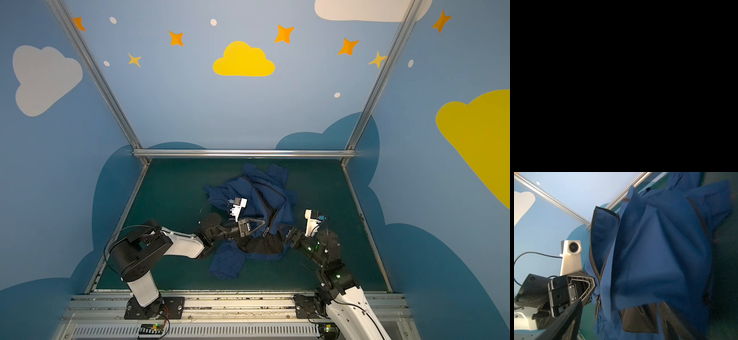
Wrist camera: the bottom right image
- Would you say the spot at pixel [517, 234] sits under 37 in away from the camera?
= yes
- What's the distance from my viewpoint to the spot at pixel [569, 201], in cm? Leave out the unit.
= 71
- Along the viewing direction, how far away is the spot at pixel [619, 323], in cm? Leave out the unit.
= 28
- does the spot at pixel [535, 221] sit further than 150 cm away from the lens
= no
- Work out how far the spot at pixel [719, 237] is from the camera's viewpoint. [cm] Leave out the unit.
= 20
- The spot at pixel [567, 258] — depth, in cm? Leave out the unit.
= 19
